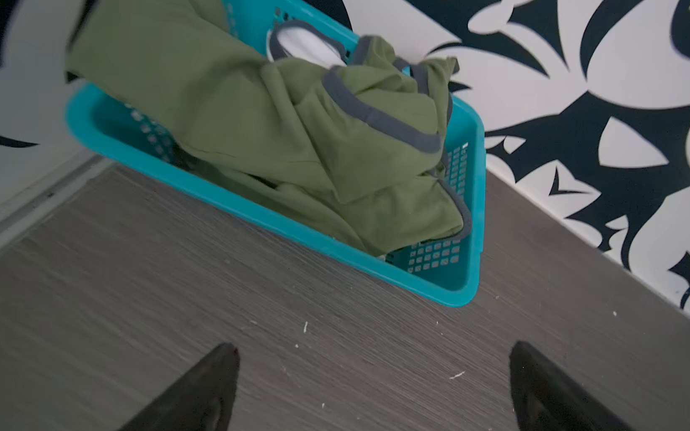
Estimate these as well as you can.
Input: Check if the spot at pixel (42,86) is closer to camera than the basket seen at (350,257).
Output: Nope.
